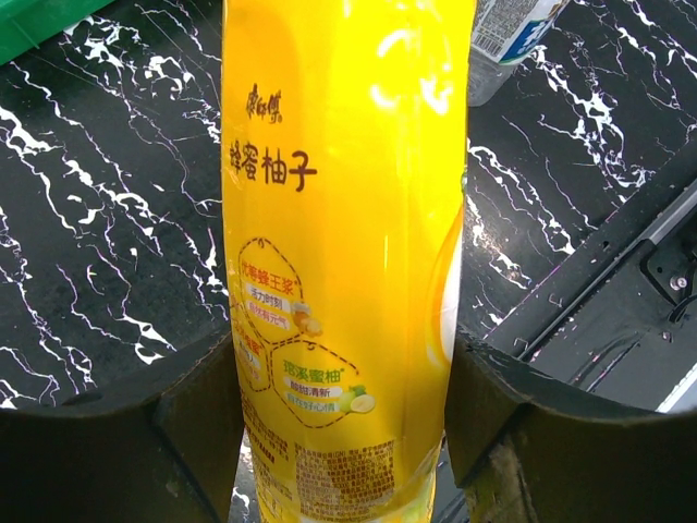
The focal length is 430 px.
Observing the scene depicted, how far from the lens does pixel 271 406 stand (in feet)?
0.34

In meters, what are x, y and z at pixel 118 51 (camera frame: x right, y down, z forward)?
(-0.211, -0.195, 0.383)

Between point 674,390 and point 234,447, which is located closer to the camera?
point 234,447

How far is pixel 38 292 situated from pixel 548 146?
487 millimetres

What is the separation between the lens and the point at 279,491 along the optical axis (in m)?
0.11

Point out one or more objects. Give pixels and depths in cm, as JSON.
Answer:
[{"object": "blue-label bottle", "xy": [506, 33], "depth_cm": 31.4}]

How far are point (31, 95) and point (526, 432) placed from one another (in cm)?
46.1

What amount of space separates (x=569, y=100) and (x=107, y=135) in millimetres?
453

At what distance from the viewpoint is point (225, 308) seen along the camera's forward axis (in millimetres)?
363

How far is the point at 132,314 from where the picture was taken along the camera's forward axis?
0.35 meters

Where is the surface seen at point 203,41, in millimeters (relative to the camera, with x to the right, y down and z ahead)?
(-138, -210, 395)

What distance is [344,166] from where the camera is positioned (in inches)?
3.10

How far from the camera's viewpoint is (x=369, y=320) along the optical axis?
0.293ft

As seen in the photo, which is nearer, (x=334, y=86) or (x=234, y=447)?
(x=334, y=86)

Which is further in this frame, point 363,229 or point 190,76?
point 190,76

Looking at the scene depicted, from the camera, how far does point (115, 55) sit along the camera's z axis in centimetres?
38.2

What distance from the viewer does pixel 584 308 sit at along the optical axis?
41.0 cm

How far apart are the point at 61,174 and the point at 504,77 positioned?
15.52 inches
